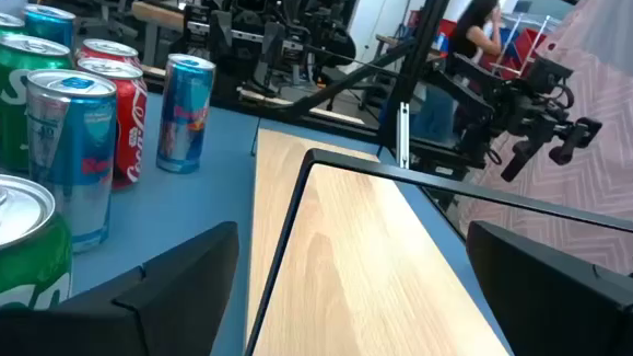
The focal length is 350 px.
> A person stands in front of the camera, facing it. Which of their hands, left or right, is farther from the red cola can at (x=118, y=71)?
Left
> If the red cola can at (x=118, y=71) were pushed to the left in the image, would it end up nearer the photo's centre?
No
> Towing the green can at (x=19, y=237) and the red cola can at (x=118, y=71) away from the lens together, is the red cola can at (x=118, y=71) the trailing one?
No
